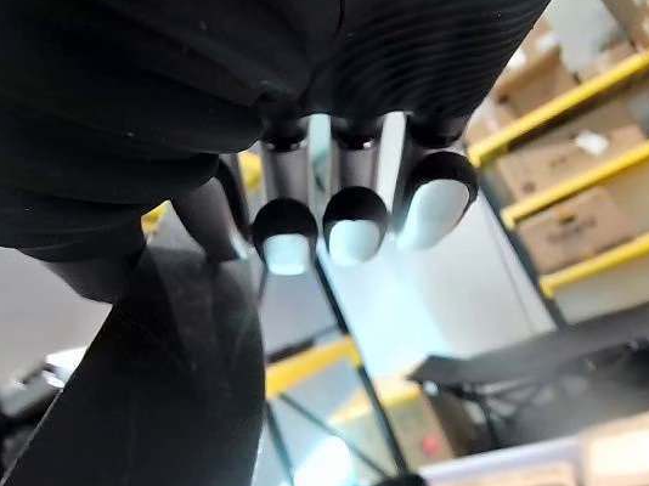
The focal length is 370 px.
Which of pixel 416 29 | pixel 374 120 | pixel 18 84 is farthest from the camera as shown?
pixel 374 120

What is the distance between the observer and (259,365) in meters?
0.15

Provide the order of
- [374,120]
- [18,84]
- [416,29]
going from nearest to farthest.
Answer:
[18,84] → [416,29] → [374,120]

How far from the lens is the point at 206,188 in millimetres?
98

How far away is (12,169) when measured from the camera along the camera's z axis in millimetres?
53

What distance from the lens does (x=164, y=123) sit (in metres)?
0.06

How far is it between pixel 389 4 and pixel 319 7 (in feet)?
0.04

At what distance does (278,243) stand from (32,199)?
0.220 ft

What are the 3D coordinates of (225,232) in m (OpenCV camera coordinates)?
(-0.032, -0.003, 0.117)

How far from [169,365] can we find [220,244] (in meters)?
0.04

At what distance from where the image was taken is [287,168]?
115mm

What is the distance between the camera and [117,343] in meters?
0.10

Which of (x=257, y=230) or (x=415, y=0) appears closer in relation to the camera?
(x=415, y=0)

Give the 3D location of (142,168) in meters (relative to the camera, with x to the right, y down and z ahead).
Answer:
(-0.035, -0.014, 0.068)

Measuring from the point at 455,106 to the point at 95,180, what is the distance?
0.264 feet

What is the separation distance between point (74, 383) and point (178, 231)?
67 mm

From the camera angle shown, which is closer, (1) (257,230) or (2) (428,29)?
(2) (428,29)

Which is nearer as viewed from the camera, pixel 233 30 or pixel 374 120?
pixel 233 30

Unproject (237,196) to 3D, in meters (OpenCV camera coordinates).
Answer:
(-0.028, -0.015, 0.117)

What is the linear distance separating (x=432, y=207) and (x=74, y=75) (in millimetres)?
92

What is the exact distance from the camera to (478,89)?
89 millimetres

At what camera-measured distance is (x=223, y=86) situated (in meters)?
0.06

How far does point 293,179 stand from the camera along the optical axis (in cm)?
11.8
